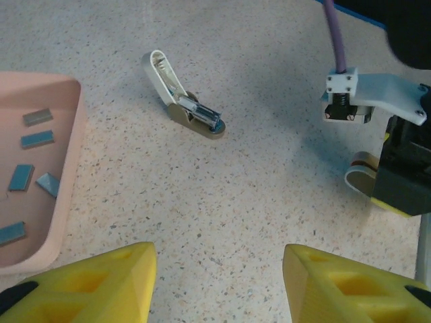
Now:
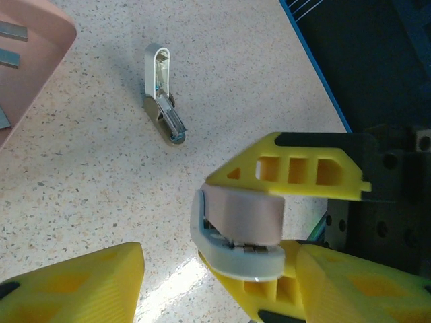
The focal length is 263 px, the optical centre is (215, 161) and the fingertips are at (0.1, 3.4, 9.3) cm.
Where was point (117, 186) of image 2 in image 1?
[183, 198]
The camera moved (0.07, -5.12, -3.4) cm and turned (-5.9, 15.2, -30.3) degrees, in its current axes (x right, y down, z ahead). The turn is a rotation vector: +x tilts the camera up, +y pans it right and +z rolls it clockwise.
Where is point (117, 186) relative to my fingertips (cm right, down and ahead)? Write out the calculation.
Match in image 1: (183, 198)
Lens distortion: small
Without the rotation = (183, 198) rotated by (5.9, -15.2, 30.3) degrees = (103, 132)
Shift in y = 132 - 186 = -54 px
Pixels from centre = 132 - 161 = -29 px
Depth = (focal length * move down - pixels from centre * move ahead) / shift = (263 * (-5.12) - (-29) * (-3.4)) / (-54) = (-1346.56 - 98.6) / (-54) = -1445.16 / (-54) = 26.8 cm
Right of the camera = (x - centre x) * depth / focal length = (117 - 215) * 26.8 / 263 = -10.0 cm
Down from the camera = (y - centre y) * depth / focal length = (186 - 161) * 26.8 / 263 = 2.5 cm
Offset = (right, down, depth) - fingertips = (-10.0, 2.5, 26.8) - (0.1, 3.4, 9.3) = (-10.1, -0.9, 17.5) cm
Between the fingers? no
